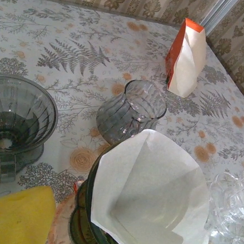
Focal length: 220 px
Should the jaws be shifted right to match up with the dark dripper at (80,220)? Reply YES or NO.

NO

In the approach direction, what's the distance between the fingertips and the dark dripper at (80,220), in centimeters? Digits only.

7

